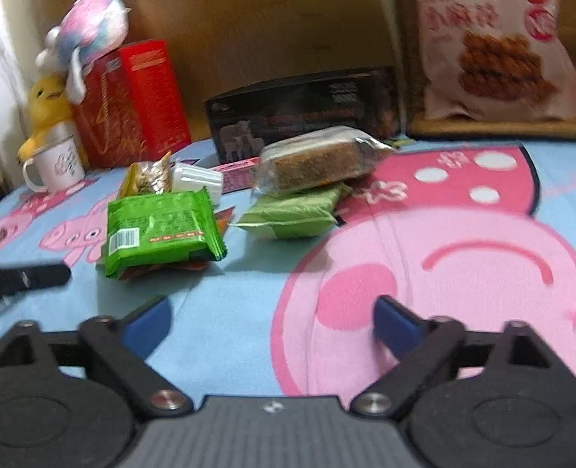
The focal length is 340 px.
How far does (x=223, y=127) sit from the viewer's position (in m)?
0.39

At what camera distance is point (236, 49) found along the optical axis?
1.638ft

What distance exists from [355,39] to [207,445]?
0.52 meters

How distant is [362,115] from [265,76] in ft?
0.91

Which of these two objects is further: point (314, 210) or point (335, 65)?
point (335, 65)

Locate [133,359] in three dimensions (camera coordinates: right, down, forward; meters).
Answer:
(-0.034, 0.029, 0.070)

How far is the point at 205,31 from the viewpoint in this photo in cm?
49.5

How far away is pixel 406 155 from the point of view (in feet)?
1.06

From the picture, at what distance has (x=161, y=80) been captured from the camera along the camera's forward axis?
50.4 cm

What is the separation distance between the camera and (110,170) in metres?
0.56

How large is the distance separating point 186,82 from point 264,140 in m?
0.30

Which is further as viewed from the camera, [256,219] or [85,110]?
[85,110]

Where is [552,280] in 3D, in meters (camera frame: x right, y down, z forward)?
(0.141, 0.026, 0.145)

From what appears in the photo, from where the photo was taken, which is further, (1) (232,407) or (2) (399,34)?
(2) (399,34)

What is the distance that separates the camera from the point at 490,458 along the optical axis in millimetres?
39

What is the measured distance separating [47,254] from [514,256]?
40.9 centimetres

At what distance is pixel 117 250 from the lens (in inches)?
7.83
